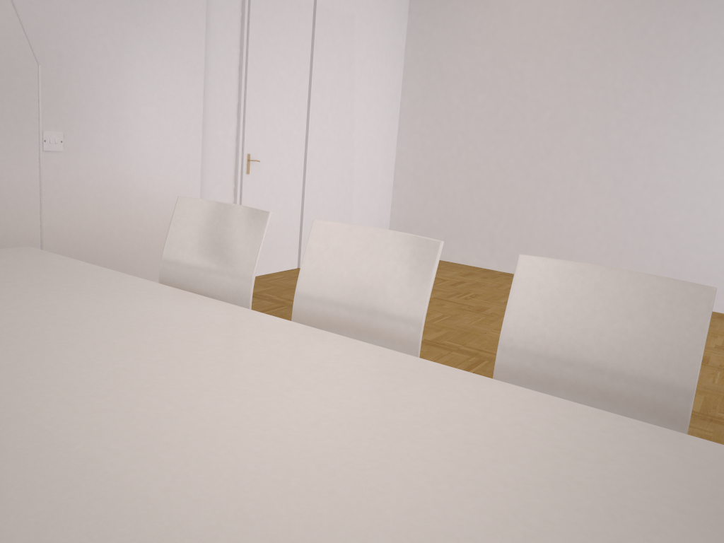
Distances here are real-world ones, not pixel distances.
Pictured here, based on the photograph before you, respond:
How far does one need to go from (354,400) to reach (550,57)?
5457 millimetres

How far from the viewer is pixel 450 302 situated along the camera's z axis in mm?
4909

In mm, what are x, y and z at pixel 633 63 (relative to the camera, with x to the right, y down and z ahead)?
(2372, -1696, 5470)

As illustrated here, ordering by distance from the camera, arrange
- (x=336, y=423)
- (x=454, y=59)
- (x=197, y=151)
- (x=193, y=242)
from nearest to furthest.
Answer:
(x=336, y=423) < (x=193, y=242) < (x=197, y=151) < (x=454, y=59)

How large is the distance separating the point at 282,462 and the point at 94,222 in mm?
3253

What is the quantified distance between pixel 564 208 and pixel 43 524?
226 inches

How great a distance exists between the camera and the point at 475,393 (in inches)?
48.7

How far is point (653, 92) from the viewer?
5.41m

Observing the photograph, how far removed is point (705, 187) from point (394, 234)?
14.4 ft

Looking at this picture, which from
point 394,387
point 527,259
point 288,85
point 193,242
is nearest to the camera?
point 394,387

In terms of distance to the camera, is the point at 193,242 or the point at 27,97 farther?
the point at 27,97

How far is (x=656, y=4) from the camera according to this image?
5322 mm

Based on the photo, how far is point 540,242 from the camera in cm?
610

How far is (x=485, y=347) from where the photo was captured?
12.7ft

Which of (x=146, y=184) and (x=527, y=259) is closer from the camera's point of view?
(x=527, y=259)

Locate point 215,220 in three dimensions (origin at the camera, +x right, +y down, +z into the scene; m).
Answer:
(-0.55, -0.14, 2.33)

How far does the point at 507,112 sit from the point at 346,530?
5.83 m

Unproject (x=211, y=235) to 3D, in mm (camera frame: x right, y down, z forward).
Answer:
(-556, -83, 2318)

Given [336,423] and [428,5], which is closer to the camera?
[336,423]

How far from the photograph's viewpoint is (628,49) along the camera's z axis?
216 inches

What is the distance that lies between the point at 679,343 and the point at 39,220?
10.7 feet

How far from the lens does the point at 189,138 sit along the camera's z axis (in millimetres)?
4260

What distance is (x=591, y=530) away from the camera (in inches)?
32.0
